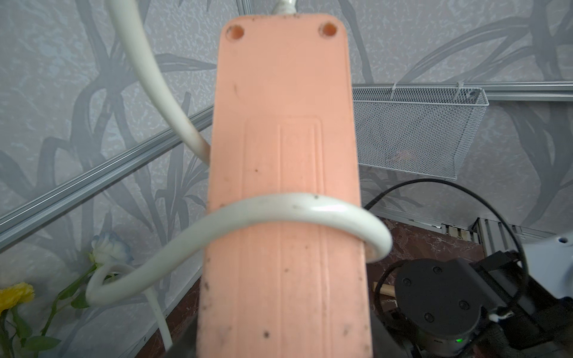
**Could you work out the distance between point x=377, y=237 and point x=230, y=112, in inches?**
Approx. 2.3 inches

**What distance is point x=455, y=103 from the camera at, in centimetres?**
Approx. 46.2 centimetres

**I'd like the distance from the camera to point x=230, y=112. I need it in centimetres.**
Approx. 6.8 centimetres

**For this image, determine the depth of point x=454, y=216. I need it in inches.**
Approx. 26.0 inches

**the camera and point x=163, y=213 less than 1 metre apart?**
Yes

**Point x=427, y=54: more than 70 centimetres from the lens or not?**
No

